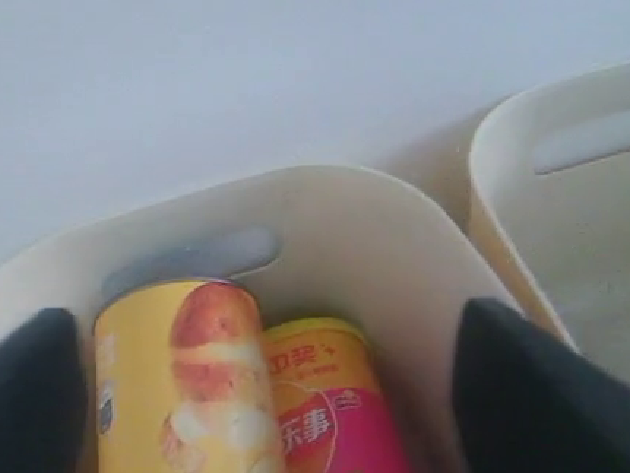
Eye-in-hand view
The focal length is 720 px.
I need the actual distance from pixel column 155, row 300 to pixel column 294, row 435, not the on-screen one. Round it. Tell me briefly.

About 7 cm, straight-line.

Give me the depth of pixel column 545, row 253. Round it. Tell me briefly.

Looks like 36 cm.

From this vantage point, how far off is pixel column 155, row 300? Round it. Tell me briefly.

Maybe 28 cm.

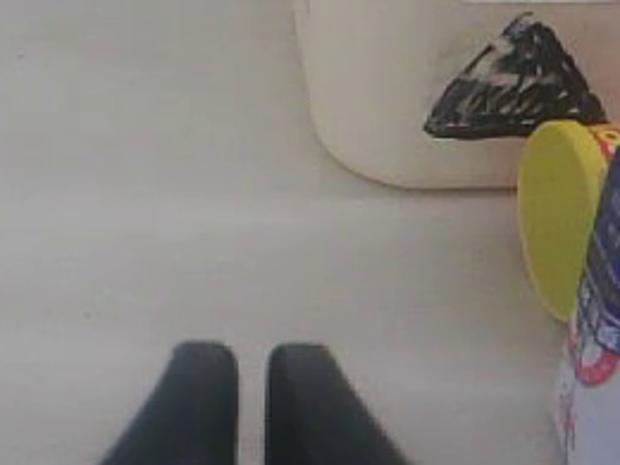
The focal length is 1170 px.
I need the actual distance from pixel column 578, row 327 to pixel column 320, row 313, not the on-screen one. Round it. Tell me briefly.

About 12 cm, straight-line.

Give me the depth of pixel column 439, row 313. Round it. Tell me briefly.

Looks like 44 cm.

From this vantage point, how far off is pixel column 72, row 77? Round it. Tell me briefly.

Maybe 58 cm.

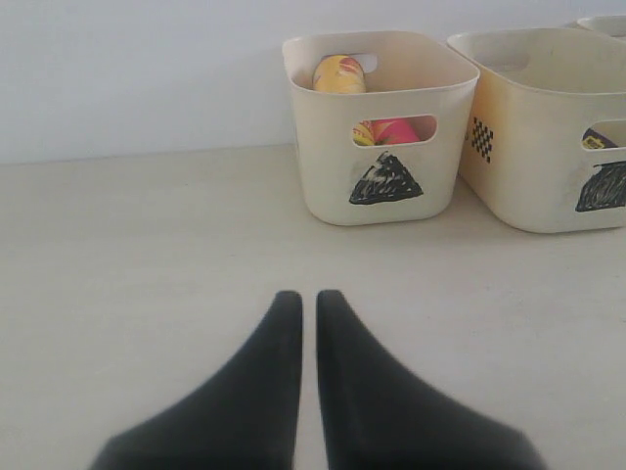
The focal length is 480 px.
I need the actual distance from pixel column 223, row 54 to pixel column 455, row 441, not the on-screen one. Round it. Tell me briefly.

About 62 cm, straight-line.

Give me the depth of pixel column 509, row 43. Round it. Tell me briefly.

Looks like 64 cm.

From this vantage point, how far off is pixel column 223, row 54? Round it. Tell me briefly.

Maybe 62 cm.

